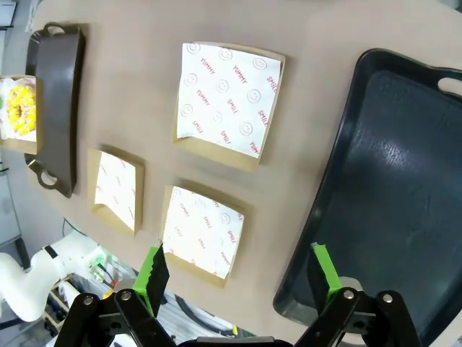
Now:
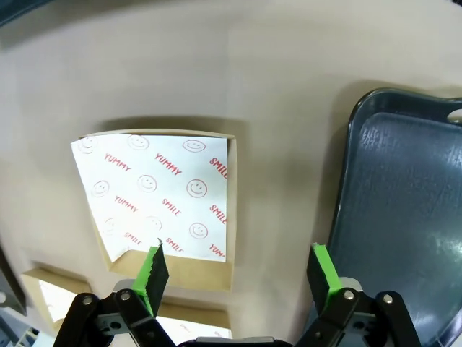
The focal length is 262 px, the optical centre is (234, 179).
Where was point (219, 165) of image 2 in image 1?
[272, 82]
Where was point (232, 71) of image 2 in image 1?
[293, 27]
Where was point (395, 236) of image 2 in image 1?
[389, 172]
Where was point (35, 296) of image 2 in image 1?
[90, 174]
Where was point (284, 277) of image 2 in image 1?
[297, 182]
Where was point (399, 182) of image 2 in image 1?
[395, 125]
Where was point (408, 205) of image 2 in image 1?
[402, 148]
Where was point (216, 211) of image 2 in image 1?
[262, 115]
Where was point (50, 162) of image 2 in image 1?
[157, 63]
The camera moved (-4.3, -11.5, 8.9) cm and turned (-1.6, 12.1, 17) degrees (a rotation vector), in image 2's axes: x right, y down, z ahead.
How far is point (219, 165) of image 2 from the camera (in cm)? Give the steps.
Match in image 1: (272, 82)
Lens distortion: too large to triangulate
Depth ~ 20.9 cm
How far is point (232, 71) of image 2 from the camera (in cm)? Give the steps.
Match in image 1: (293, 27)
Lens distortion: too large to triangulate
Depth ~ 18.1 cm
